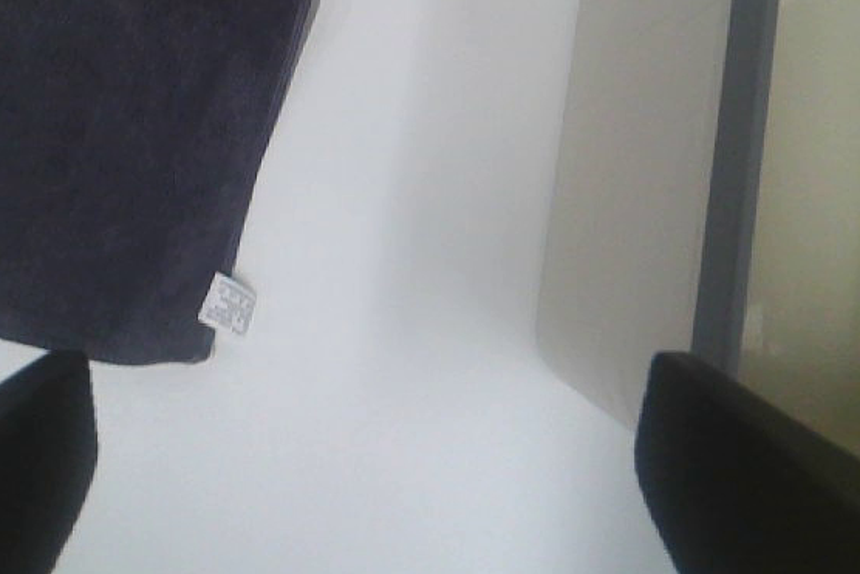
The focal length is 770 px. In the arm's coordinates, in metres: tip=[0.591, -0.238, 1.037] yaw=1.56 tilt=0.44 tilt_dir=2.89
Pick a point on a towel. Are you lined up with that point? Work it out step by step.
Towel: at (59, 95)
Where the gripper would land: (294, 301)
Gap right in the picture ≈ -0.113 m
Gap up in the picture ≈ 0.100 m
Picture right, in the arm's axes = (cos(yaw), sin(yaw)) = (cos(1.56), sin(1.56)) = (0.011, 1.000)
Picture up, in the arm's axes = (-sin(yaw), cos(yaw)) = (-1.000, 0.011)
Move = gap right · picture right + gap up · picture up = -0.113 · (0.011, 1.000) + 0.100 · (-1.000, 0.011) = (-0.101, -0.112) m
Goal = tip + move = (0.591, -0.238) + (-0.101, -0.112) = (0.490, -0.350) m
Length of the move = √((-0.101)² + (-0.112)²) = 0.151 m
Lined up (within 0.02 m)? 0.151 ≥ 0.02, so no
